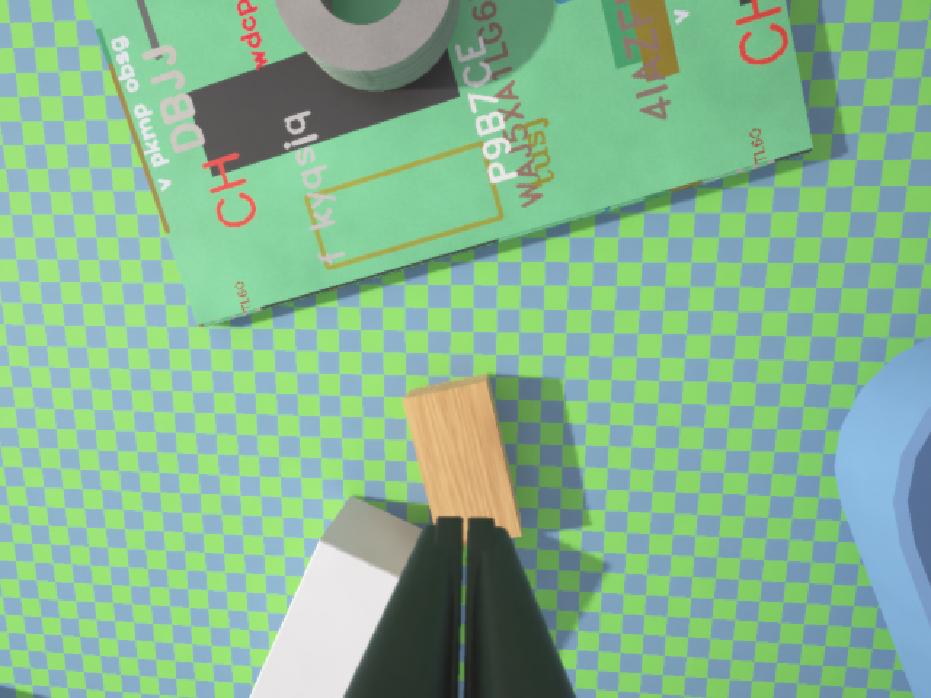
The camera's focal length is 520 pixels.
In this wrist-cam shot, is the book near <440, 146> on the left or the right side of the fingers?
Left.
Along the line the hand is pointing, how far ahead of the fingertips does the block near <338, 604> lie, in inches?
2.7 inches.
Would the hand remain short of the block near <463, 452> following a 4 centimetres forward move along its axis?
Yes.
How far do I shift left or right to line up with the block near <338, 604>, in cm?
4.7 centimetres to the left.
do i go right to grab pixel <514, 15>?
Yes.
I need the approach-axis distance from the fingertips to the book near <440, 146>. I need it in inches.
4.9 inches.
